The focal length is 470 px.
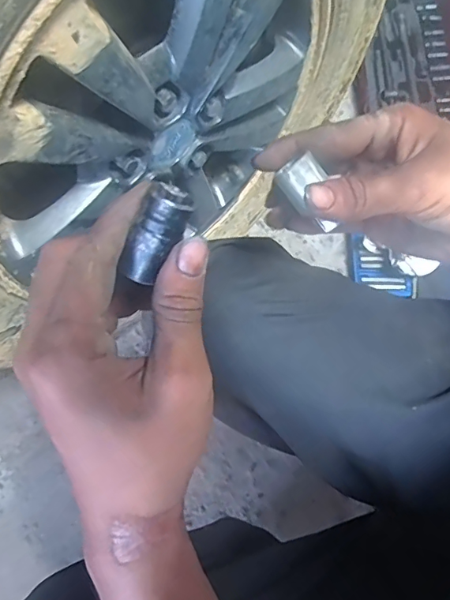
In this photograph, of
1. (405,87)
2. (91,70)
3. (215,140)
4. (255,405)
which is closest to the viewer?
(255,405)

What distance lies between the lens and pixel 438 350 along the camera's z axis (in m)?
0.30

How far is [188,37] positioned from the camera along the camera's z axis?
0.39 metres

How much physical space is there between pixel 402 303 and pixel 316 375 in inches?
3.70

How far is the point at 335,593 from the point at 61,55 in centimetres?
43.5

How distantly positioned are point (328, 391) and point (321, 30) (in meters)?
0.42

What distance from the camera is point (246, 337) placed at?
266 millimetres

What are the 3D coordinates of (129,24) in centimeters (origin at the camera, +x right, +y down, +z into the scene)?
(-8.3, -23.9, 40.5)

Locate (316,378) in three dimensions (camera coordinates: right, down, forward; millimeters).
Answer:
(53, 46, 273)

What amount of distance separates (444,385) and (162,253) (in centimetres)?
19.6

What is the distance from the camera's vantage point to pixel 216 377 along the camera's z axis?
0.874 feet

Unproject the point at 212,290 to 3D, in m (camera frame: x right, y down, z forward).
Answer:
(-0.007, -0.006, 0.265)

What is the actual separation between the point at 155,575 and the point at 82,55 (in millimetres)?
314

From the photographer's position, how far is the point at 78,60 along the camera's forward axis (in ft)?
1.04

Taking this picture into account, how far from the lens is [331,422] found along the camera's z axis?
284 millimetres

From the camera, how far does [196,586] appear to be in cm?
21.5

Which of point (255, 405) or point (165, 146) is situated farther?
point (165, 146)

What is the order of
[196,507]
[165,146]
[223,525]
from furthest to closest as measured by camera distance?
[196,507] → [165,146] → [223,525]

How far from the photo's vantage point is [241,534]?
419 millimetres

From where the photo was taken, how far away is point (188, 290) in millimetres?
197

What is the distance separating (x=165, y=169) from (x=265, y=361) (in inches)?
12.24

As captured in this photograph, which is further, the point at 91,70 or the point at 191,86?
the point at 191,86

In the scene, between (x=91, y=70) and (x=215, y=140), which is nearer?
(x=91, y=70)
